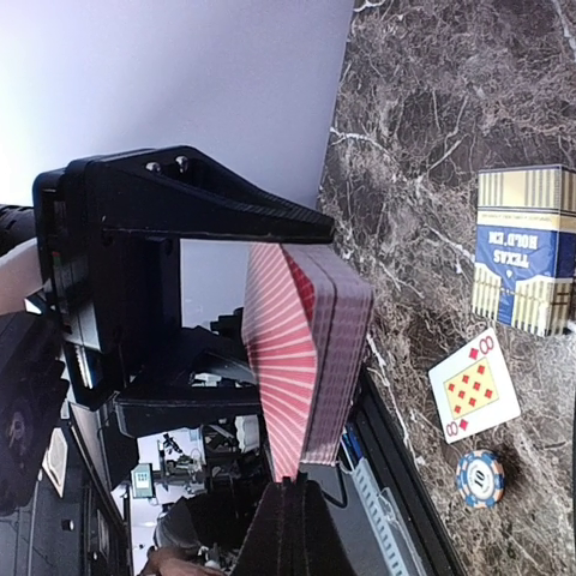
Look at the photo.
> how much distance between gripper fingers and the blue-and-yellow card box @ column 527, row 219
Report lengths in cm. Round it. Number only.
19
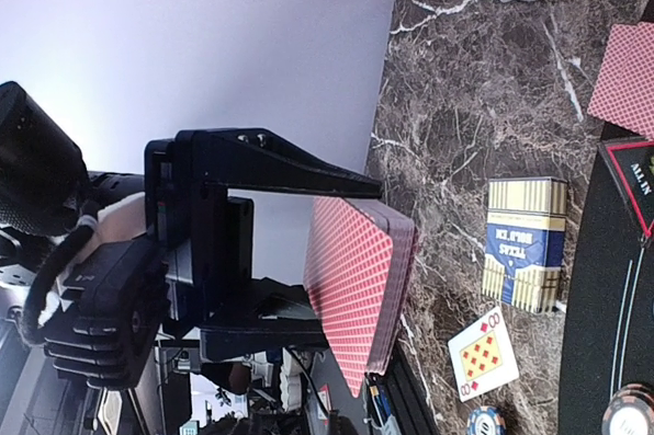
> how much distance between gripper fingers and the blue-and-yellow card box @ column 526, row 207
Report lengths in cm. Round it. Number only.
22
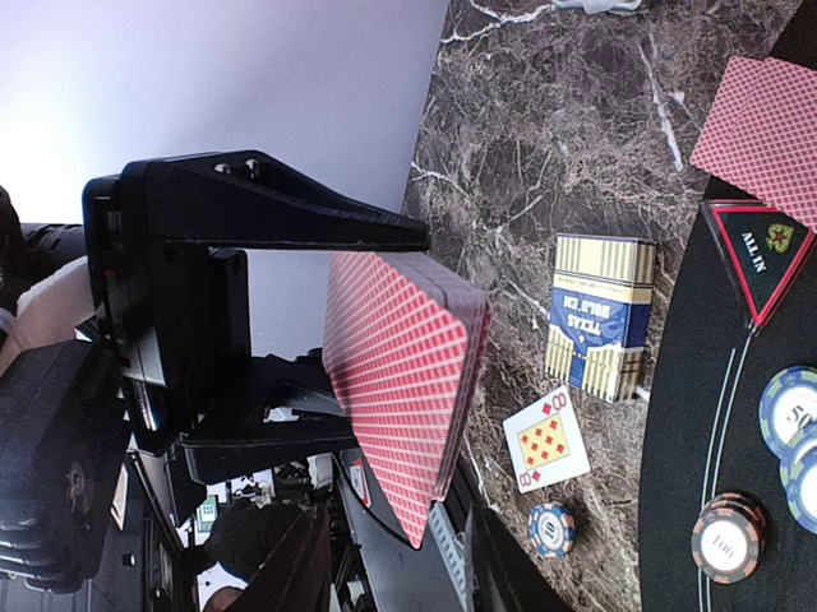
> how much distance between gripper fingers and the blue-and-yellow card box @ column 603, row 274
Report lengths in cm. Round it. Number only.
19
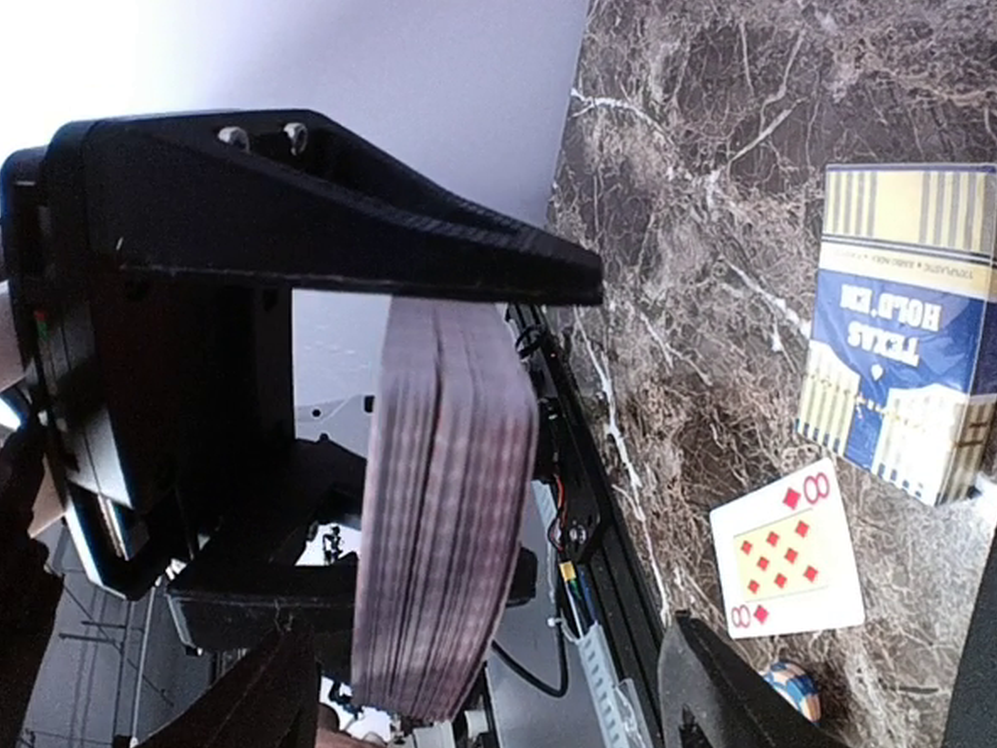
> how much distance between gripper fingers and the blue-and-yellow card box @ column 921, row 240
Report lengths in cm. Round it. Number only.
15
